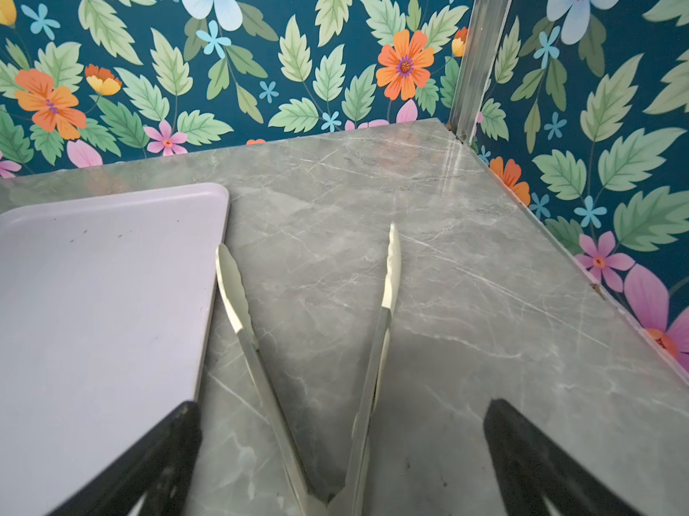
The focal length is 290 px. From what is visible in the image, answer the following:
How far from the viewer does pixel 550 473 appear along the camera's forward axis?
0.214 feet

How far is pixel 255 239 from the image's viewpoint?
0.999 feet

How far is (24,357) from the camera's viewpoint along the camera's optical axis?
0.224m

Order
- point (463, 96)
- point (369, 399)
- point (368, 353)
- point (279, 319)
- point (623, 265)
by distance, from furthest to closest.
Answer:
point (463, 96), point (623, 265), point (279, 319), point (368, 353), point (369, 399)

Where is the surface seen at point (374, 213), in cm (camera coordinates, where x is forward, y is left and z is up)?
(32.3, -3.4, 4.7)

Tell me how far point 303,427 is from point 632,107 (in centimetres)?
37.2

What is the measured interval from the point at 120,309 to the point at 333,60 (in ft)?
1.264

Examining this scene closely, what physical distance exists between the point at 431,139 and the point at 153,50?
386mm

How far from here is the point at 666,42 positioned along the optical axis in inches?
8.93

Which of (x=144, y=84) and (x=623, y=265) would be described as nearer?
(x=623, y=265)

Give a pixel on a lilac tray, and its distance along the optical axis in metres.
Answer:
[56, 290], 0.265 metres

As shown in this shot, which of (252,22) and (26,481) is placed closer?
(26,481)

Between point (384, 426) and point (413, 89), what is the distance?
1.456 feet

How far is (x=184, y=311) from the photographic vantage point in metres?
0.247

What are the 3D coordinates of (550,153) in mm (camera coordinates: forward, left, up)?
(351, -249, 119)

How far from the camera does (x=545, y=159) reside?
14.17 inches

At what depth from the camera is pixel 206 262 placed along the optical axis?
281 millimetres

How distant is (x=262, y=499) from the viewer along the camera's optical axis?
170 millimetres
